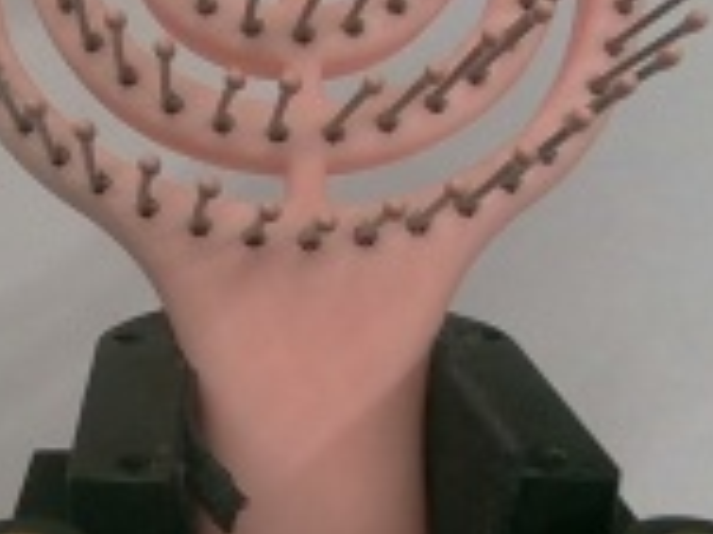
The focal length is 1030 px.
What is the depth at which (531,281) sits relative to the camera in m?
0.203

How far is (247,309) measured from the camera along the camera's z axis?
8.6cm

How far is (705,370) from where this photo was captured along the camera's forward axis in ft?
0.648

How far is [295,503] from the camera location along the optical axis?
8.8cm

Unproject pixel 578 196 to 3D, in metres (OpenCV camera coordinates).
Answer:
(0.043, -0.013, 0.214)

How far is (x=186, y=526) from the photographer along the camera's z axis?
0.247 feet

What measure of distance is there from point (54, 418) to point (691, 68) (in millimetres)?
152

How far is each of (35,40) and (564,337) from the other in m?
0.126

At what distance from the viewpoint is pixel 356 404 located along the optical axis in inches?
3.53

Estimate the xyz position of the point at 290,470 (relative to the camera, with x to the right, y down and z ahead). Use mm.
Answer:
(-6, 18, 88)

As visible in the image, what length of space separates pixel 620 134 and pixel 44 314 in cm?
12.2

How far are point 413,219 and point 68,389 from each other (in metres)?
0.108

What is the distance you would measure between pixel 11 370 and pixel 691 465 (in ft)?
0.400

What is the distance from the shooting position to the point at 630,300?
0.667 ft

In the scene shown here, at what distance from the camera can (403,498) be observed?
9.2 centimetres

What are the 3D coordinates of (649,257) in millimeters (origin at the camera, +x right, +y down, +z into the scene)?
(55, -1, 209)

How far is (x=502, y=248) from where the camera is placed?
0.675 feet

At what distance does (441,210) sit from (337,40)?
0.057 ft
